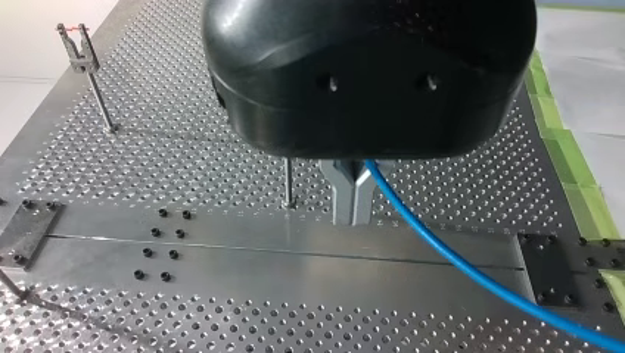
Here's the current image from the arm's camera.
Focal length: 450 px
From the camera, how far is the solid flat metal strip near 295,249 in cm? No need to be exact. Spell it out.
fifty-five centimetres
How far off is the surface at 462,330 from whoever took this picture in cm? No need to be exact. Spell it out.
forty-nine centimetres
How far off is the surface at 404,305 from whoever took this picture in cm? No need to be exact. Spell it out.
fifty centimetres
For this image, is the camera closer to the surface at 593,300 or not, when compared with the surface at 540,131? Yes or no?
yes
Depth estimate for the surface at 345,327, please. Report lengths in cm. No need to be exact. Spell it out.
forty-eight centimetres
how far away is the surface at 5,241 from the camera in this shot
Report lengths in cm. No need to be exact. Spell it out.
fifty-three centimetres
